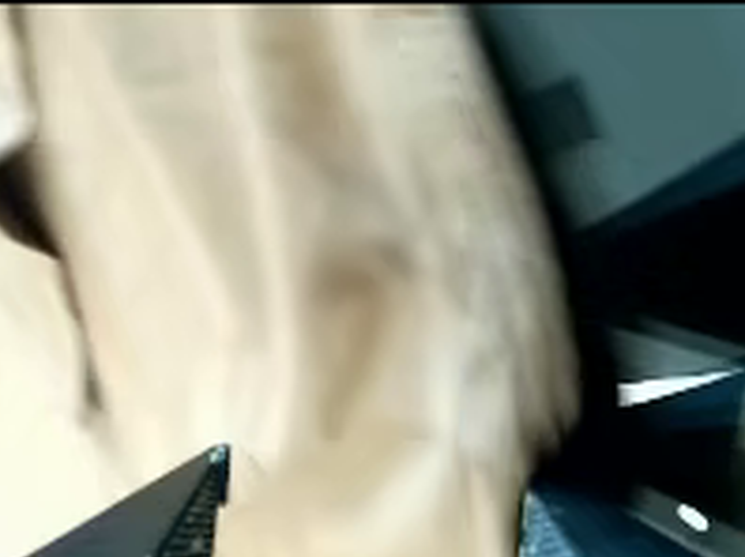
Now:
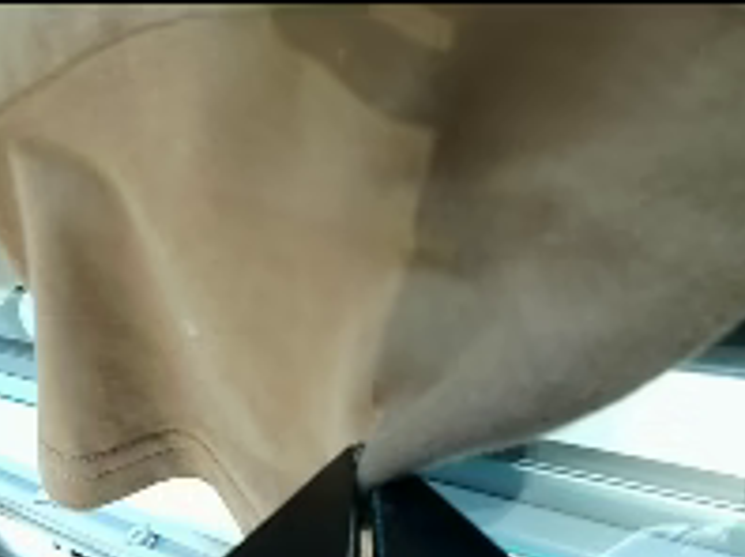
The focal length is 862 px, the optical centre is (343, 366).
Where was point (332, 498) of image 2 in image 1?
on the gripper
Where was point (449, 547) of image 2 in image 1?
on the gripper
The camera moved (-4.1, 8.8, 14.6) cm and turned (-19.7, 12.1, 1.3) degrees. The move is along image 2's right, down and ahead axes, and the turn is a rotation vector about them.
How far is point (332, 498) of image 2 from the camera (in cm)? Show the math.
In image 1: it moves with the camera, so can't triangulate
Depth ~ 14.0 cm
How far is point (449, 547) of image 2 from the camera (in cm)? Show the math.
In image 1: it moves with the camera, so can't triangulate
Depth ~ 12.1 cm
